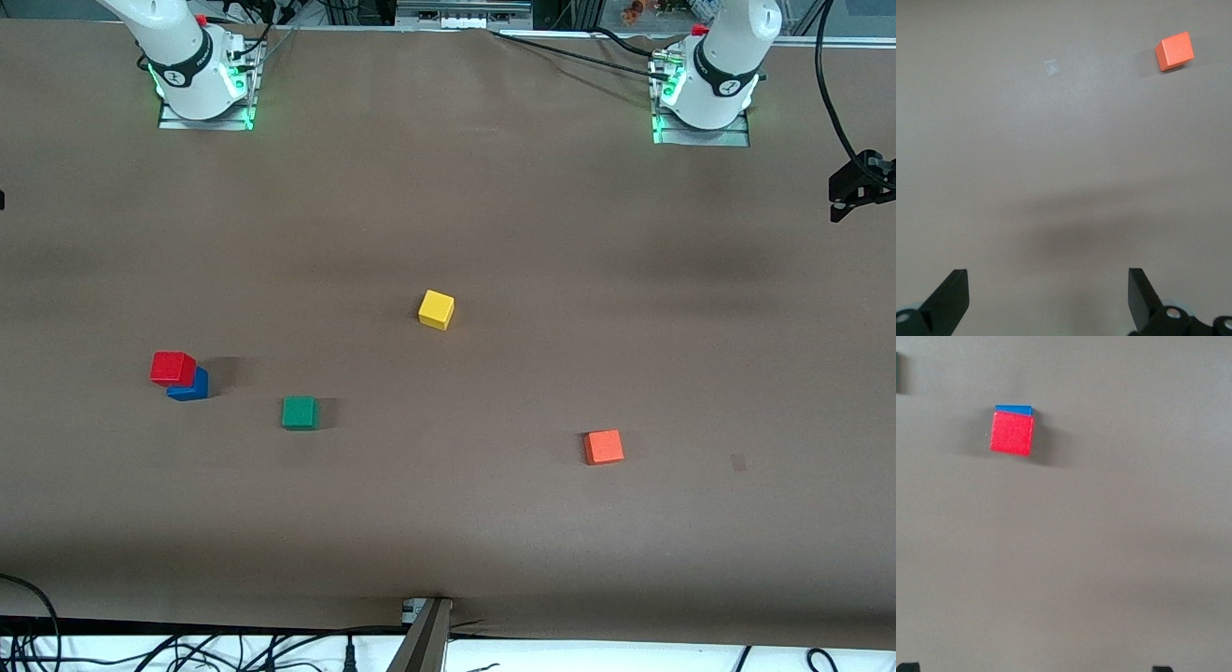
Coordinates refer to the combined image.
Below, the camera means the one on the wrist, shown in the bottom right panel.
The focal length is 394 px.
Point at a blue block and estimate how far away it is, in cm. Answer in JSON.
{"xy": [1013, 410], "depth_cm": 52.3}
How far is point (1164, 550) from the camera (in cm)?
64.1
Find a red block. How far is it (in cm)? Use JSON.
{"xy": [1013, 432], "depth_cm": 51.0}
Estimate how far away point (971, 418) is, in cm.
57.7
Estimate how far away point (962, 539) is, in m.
0.626
